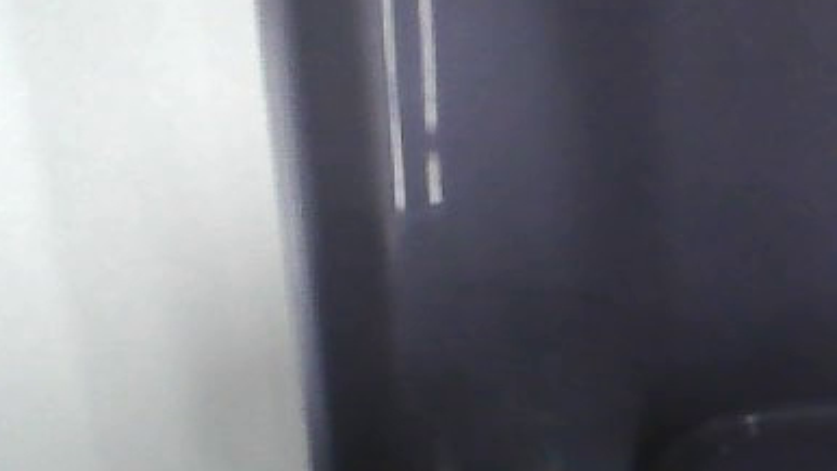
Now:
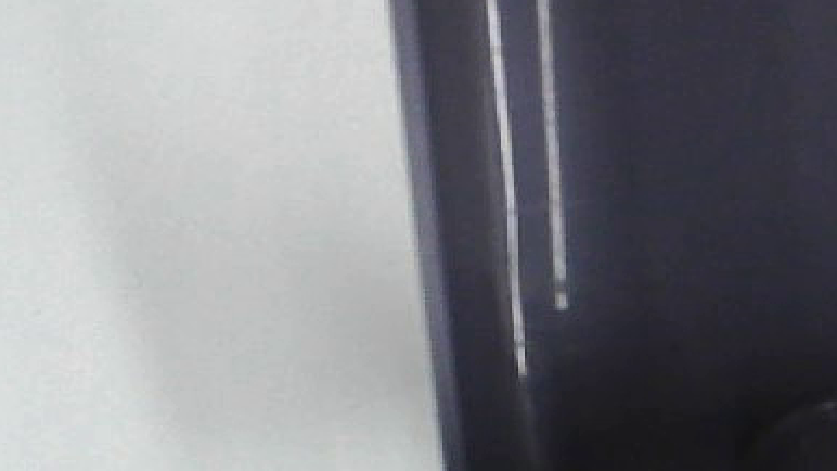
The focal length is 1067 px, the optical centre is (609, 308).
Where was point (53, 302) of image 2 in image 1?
out of view
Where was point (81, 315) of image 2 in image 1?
out of view
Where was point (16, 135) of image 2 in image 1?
out of view
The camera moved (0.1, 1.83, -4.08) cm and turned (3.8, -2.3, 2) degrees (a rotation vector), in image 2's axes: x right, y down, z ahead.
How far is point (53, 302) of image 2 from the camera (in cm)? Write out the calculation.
Match in image 1: out of view, so can't triangulate
Estimated depth: about 17.4 cm
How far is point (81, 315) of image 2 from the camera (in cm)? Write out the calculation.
Match in image 1: out of view, so can't triangulate
Estimated depth: about 17.4 cm
